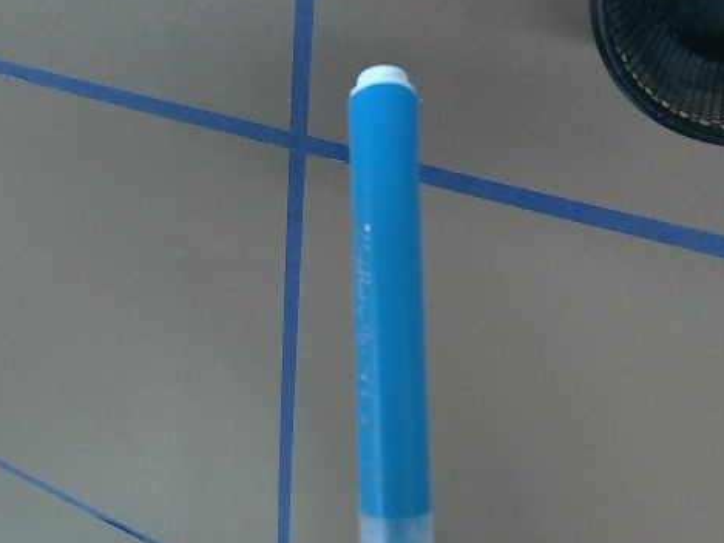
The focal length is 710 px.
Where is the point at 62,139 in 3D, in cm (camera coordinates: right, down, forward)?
(-19.5, -8.6, 45.7)

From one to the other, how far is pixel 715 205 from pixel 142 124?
12.22 inches

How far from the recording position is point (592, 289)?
34.9 centimetres

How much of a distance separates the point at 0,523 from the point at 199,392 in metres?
0.407

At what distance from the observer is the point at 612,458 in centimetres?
38.6

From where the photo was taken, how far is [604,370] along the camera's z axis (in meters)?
0.365

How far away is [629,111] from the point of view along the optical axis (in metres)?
0.308

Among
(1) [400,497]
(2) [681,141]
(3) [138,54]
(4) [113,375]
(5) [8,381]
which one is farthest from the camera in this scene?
(5) [8,381]

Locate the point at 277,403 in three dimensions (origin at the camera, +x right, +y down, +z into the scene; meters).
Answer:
(-0.058, 0.090, 0.480)

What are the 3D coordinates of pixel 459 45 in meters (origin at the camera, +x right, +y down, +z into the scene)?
(0.044, -0.102, 0.326)

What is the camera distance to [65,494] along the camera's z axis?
659mm

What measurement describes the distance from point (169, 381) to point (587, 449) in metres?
0.294

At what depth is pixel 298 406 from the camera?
0.472 meters

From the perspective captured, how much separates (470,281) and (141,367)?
0.275 meters

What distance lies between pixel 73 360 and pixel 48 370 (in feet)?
0.126

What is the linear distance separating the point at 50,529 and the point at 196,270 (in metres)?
0.416

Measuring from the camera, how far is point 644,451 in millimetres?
376

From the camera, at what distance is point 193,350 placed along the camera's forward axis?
1.616 ft

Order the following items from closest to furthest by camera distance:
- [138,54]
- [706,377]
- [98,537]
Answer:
[706,377]
[138,54]
[98,537]

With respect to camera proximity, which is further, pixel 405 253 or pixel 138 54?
pixel 138 54

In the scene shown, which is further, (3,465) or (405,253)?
(3,465)

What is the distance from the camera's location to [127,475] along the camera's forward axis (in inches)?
23.57

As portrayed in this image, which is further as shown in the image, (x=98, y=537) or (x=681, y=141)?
(x=98, y=537)
